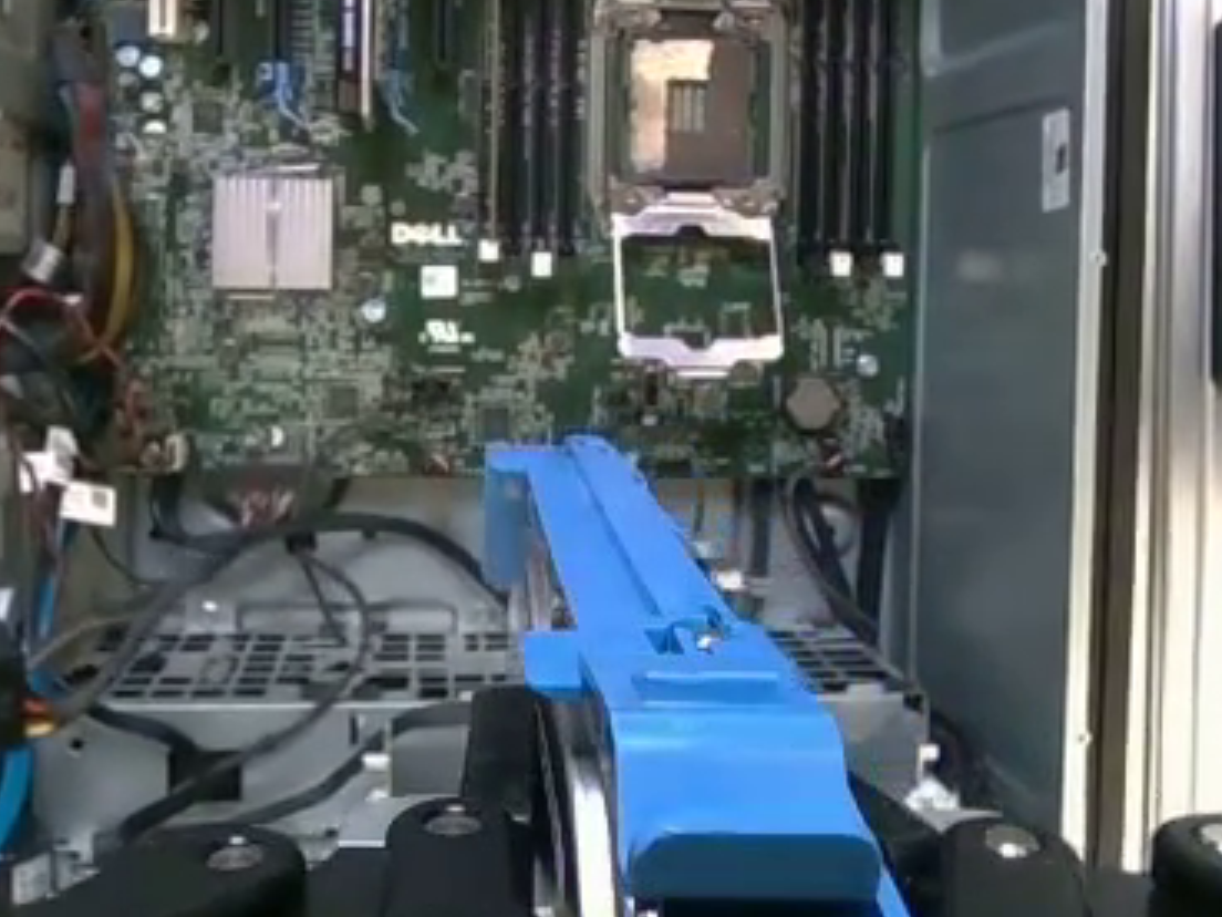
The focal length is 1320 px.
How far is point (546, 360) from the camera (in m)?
0.510
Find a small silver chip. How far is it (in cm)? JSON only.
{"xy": [270, 217], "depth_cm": 49.2}
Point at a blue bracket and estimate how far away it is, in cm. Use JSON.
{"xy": [735, 815], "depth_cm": 10.5}
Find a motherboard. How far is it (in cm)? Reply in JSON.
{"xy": [499, 28], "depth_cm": 50.0}
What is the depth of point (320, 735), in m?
0.427
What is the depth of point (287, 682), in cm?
45.1
